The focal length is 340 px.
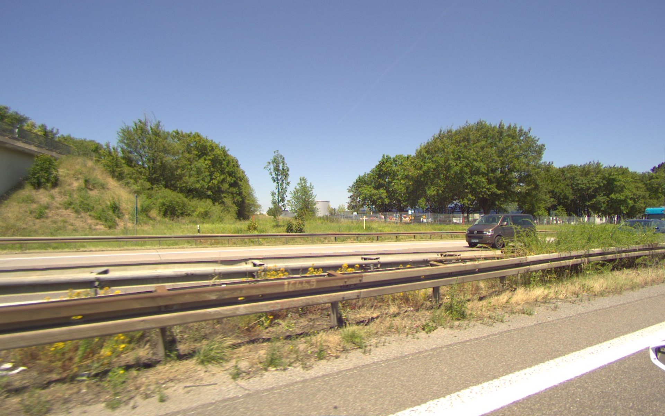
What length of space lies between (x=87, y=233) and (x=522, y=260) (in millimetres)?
24577

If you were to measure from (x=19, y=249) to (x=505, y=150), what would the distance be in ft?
188

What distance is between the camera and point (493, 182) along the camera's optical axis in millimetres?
53254

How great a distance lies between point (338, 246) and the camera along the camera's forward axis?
19.1 m

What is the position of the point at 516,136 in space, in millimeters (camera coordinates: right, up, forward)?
(30998, 12174, 58213)

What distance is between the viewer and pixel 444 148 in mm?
52588

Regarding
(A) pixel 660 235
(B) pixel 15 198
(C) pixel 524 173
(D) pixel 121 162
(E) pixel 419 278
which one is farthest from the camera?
(C) pixel 524 173

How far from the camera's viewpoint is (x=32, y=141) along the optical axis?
2702 cm

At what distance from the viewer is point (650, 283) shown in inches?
306

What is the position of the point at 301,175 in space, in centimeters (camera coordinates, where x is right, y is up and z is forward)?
(-521, 528, 5297)

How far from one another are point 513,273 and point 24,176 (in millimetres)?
31770

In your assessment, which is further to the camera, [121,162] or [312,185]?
[312,185]

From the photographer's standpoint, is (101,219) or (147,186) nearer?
(101,219)

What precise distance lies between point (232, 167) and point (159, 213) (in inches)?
1290

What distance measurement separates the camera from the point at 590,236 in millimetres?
9034

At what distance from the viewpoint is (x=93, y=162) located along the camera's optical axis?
1237 inches

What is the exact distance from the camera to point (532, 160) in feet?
179

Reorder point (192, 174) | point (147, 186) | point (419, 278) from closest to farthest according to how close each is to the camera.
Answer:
1. point (419, 278)
2. point (147, 186)
3. point (192, 174)

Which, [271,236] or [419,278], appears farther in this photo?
[271,236]

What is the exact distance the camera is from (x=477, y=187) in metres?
52.2

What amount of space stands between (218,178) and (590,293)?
4482 cm

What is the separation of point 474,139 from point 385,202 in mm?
25294

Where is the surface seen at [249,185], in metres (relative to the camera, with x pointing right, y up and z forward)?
(-19.60, 5.48, 78.57)
